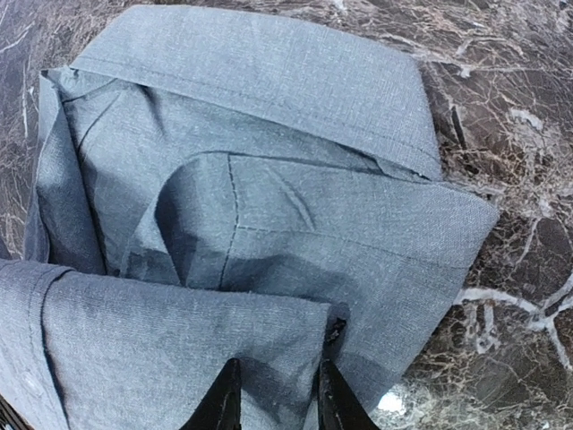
In this picture, the grey shirt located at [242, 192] is left of the gripper or right? Answer: left
Distance from the jaw tips to the grey shirt along the approach axis? No need to be exact. Answer: 3 cm
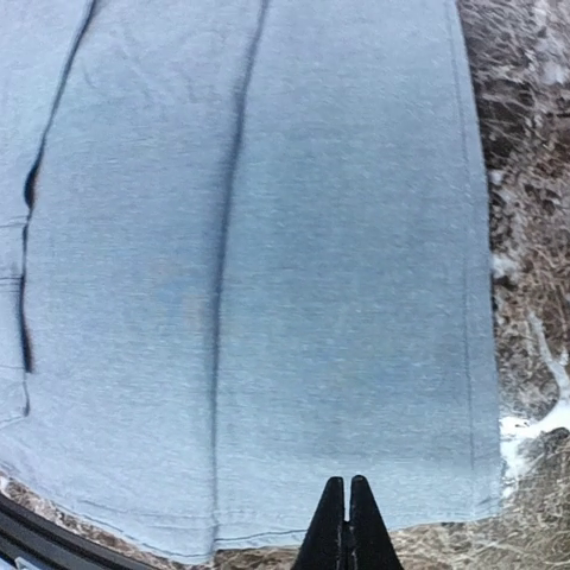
In this picture, the grey cloth located at [254, 264] is left of the gripper or right? Answer: left
Distance from the jaw tips to the grey cloth located at [254, 264] along the approach axis? No need to be exact. Answer: 7 cm
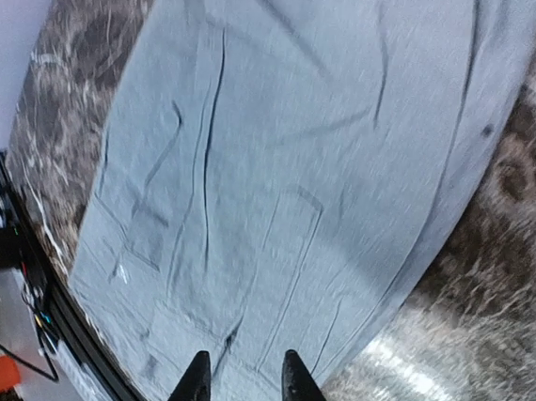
In this picture, the grey cloth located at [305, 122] is left of the gripper or right? Answer: right
Distance from the jaw tips to the grey cloth along the approach axis? No need to be exact. Answer: 9 cm
